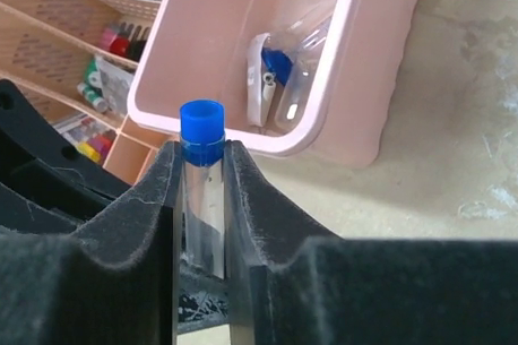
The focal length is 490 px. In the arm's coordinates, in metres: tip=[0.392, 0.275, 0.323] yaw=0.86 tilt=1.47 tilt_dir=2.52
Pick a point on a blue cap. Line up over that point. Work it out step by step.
Blue cap: pixel (201, 113)
Going straight down, the gripper lands at: (492, 283)
Error right in the image ≈ 0.011 m (measured in the arm's xy plane; from this camera angle, the point appears left of the landing spot)
Error up in the image ≈ 0.003 m
Image right, in the arm's axes = (cos(yaw), sin(yaw)) = (cos(0.86), sin(0.86)) = (0.652, 0.758)
Image up, in the arm's axes = (-sin(yaw), cos(yaw)) = (-0.758, 0.652)
Move = error right × image right + error up × image up = 0.011 × (0.652, 0.758) + 0.003 × (-0.758, 0.652) = (0.005, 0.010) m
New position = tip + move = (0.392, 0.275) + (0.005, 0.010) = (0.397, 0.285) m
Distance to move = √(0.005² + 0.010²) = 0.011 m
Lined up before the move (within 0.02 m)? 0.011 < 0.02, so yes
